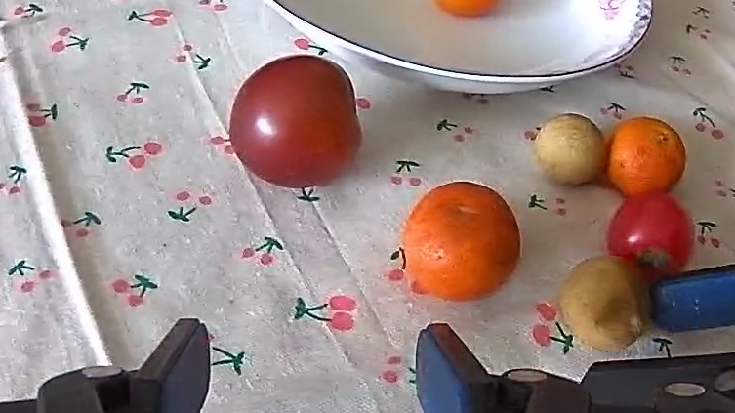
If this camera image were flipped horizontally twice, which side of the dark red tomato @ (295, 119) would the small mandarin @ (646, 156) be on: right or left?
Answer:
Right
Turning the picture a quarter turn clockwise, is the small mandarin @ (646, 156) then below or above the dark red tomato @ (295, 119)?
Answer:
Below
